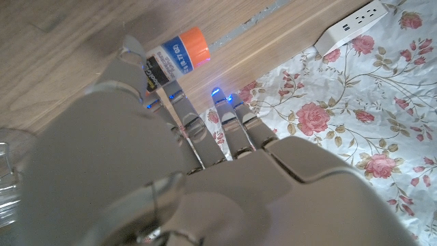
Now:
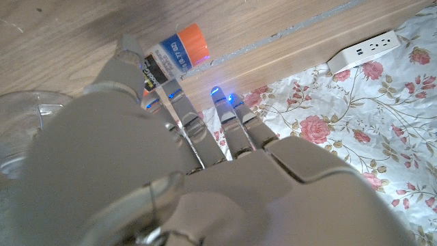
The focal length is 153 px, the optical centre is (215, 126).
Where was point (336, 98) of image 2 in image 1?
[330, 80]
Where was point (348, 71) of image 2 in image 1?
[338, 50]
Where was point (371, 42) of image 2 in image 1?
[356, 15]
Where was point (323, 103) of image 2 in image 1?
[318, 88]
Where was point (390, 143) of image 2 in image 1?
[396, 117]
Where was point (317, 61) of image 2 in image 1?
[303, 45]
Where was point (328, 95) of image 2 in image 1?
[321, 78]
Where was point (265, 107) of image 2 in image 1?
[257, 103]
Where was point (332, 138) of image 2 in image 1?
[333, 123]
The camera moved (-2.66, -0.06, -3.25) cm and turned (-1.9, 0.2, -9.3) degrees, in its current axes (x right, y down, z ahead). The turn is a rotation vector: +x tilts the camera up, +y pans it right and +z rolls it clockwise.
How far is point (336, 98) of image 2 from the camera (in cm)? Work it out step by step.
In image 1: (330, 80)
Lens distortion: small
With the camera's turn undone = (330, 80) rotated by (1.9, -0.2, 9.3) degrees = (337, 94)
Disparity in y = 94 − 98 = -4 px, too small to triangulate
Depth ≈ 46.6 cm
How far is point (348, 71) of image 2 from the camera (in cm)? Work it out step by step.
In image 1: (338, 50)
Lens distortion: small, but non-square pixels can throw off triangulation
Depth ≈ 47.7 cm
